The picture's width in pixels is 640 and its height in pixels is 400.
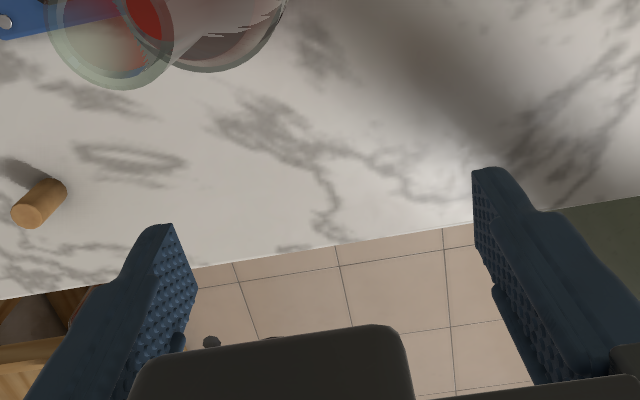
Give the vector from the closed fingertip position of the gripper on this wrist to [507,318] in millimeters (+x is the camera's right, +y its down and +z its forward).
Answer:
(46, 20, -34)

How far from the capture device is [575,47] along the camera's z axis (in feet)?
1.15

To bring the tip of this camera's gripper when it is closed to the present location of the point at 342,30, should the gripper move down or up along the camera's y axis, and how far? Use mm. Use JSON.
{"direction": "up", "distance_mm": 132}

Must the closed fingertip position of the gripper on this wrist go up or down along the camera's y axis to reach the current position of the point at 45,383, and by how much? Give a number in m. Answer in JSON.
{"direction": "down", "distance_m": 0.028}

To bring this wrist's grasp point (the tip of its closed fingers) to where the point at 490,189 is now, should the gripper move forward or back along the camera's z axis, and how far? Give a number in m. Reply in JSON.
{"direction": "back", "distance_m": 0.023}

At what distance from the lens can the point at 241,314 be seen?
5.371 feet

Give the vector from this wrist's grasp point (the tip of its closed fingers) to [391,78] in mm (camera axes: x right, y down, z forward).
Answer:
(52, -102, 203)

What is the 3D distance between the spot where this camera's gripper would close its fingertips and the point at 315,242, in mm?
277

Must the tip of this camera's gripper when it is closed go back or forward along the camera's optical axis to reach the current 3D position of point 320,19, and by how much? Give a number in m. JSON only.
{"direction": "forward", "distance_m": 0.183}

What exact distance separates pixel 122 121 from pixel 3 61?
0.09 m

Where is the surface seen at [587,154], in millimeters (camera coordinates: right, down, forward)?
(218, -37, 392)

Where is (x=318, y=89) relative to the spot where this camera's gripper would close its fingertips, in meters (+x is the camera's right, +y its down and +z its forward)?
(-0.003, -0.094, 0.207)

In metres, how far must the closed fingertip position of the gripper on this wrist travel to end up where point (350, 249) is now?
1.36

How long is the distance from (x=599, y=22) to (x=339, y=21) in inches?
7.28

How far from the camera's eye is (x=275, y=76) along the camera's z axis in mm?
360

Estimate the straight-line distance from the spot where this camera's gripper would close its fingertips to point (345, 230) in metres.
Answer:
0.27

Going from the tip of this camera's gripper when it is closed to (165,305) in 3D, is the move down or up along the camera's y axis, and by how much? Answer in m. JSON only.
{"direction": "down", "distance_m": 0.020}

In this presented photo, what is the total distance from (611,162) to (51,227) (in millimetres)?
480

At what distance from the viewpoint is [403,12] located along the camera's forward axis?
33.9 centimetres

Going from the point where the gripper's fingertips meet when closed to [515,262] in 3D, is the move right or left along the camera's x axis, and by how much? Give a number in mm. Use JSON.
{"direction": "right", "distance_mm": 42}
